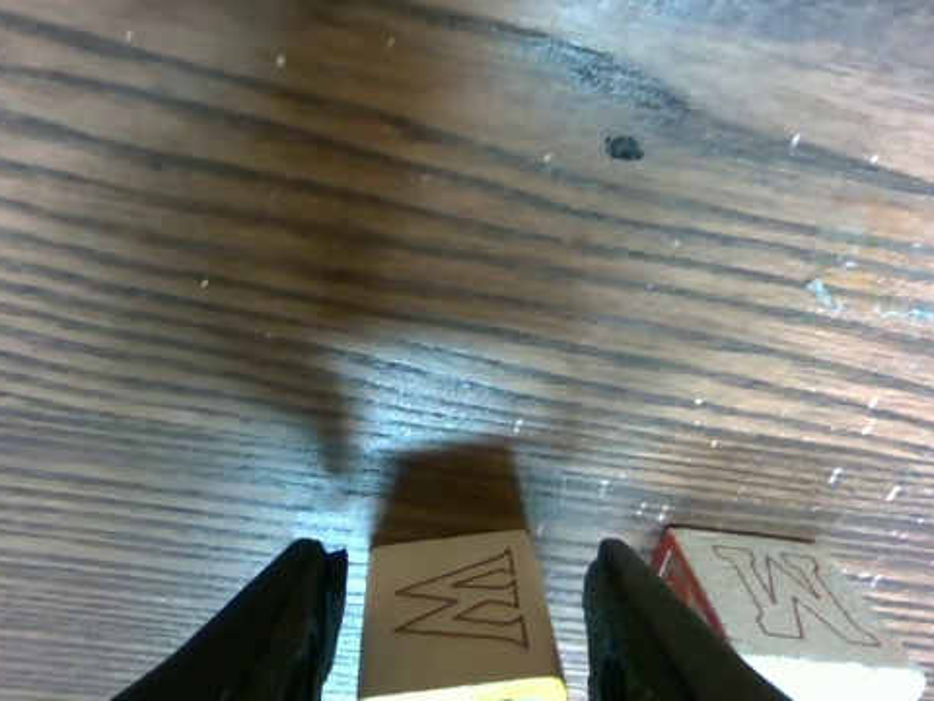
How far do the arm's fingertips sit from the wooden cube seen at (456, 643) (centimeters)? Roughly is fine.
It's 1 cm.
